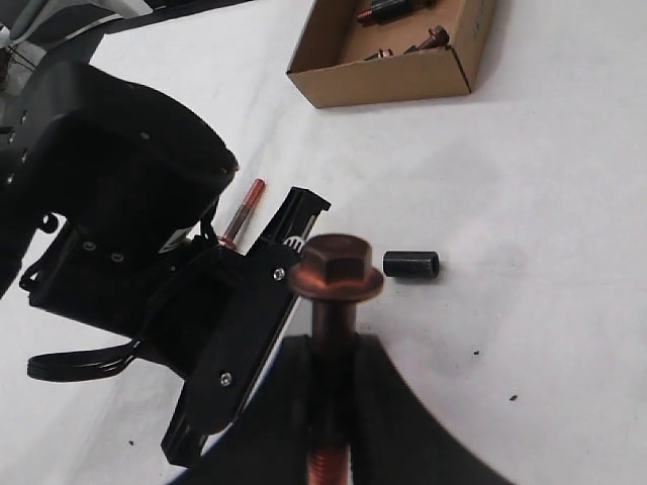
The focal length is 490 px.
hey which is further back, point [229, 38] or point [82, 249]
It's point [229, 38].

Estimate how far from the lens the matt cardboard box seen at [384, 80] is.
The camera is 38.0 centimeters from the matt cardboard box seen at [384, 80].

What's the z-distance of the copper-toned metal bolt seen at [334, 265] from the camera?
Around 8.9 centimeters.

